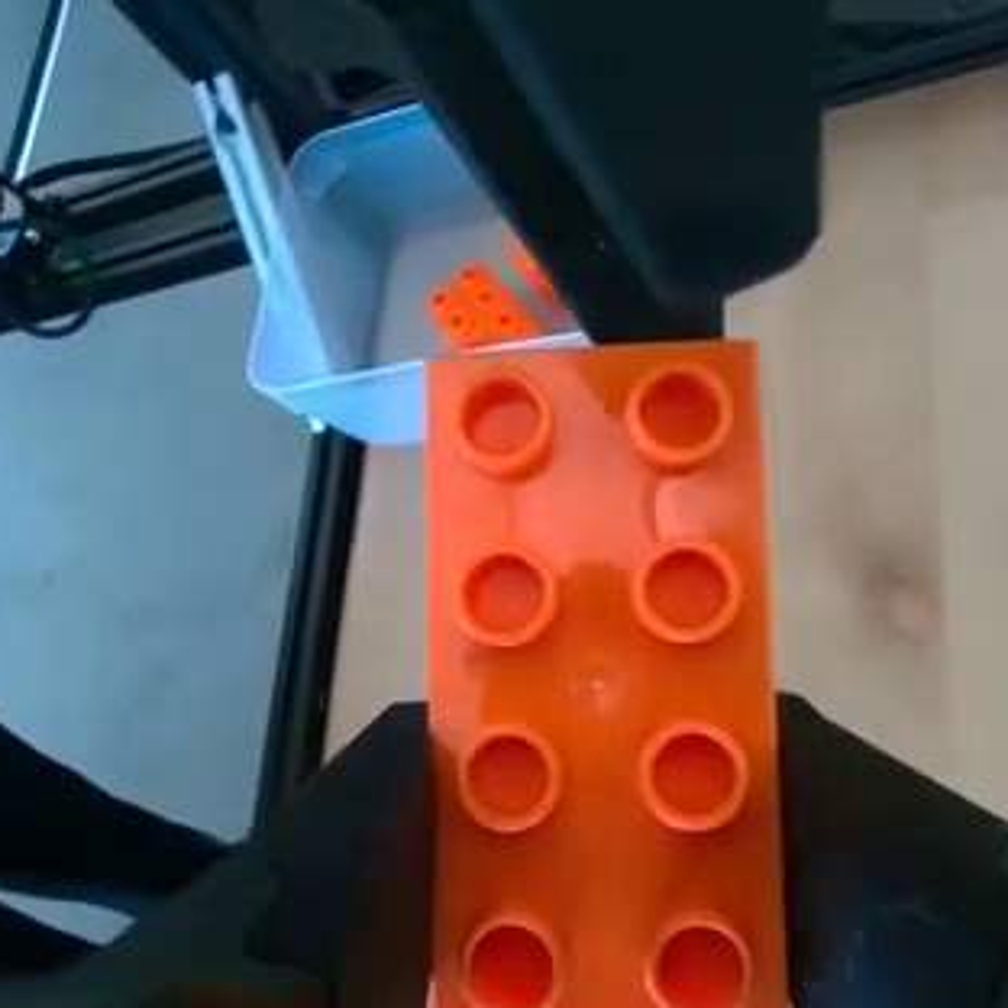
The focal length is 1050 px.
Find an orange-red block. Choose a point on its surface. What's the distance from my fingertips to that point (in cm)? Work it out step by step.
Where the fingertips would meet: at (597, 758), depth ≈ 10.9 cm
Orange-red block: at (612, 948), depth ≈ 9.4 cm
Forward = object depth - fingertip depth = 9.4 - 10.9 = -1.5 cm
Right of the fingertips ≈ 0.0 cm
Down from the fingertips ≈ 1.5 cm
Straight-line distance = √(forward² + right² + down²) = √((-1.5)² + 0.0² + 1.5²) = 2.1 cm
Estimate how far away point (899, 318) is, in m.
0.373
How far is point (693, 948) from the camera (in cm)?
9.3
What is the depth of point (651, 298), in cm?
12.0
